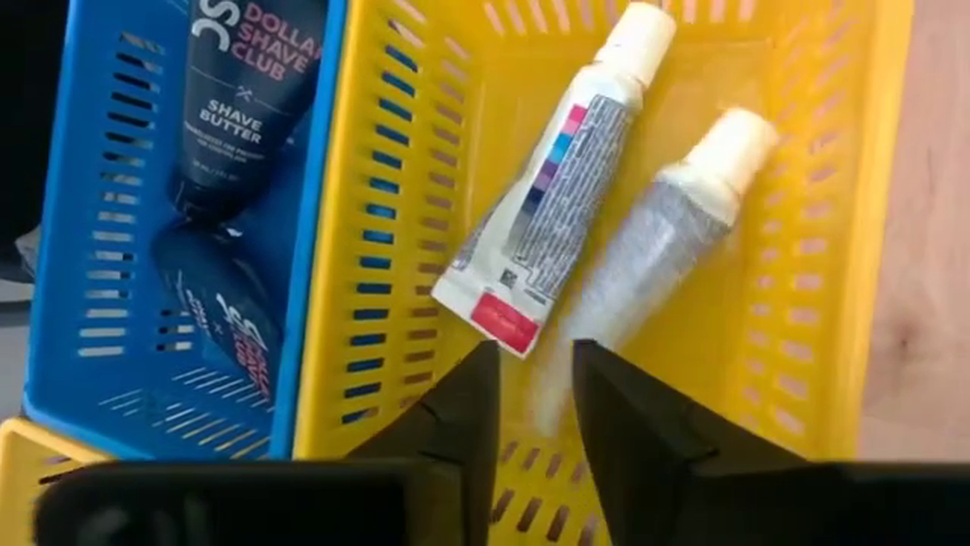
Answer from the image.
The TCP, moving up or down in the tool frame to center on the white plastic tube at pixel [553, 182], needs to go 3.3 cm up.
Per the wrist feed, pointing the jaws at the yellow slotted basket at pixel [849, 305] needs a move up.
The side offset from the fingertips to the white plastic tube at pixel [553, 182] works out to 0.7 cm right.
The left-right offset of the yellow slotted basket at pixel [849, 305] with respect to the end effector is 4.9 cm right.
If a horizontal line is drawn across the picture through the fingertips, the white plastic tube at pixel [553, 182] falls above it.
